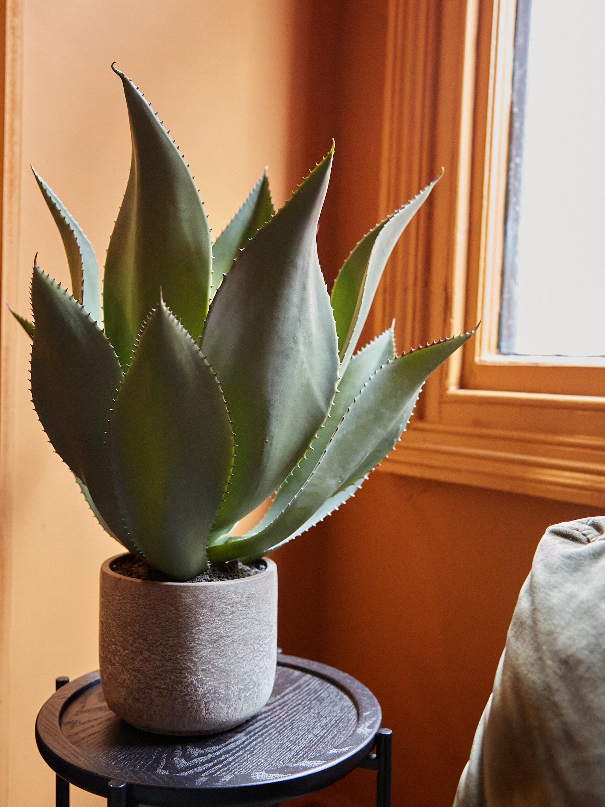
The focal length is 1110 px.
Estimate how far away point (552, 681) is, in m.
0.950
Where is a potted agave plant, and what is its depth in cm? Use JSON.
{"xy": [209, 419], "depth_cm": 102.2}
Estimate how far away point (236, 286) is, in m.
1.030
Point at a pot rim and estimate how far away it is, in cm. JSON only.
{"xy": [186, 582], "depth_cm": 109.7}
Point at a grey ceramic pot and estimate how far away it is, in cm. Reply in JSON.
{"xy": [188, 650], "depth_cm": 108.7}
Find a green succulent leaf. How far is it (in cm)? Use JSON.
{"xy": [276, 348], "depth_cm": 104.9}
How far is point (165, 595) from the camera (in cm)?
108.4
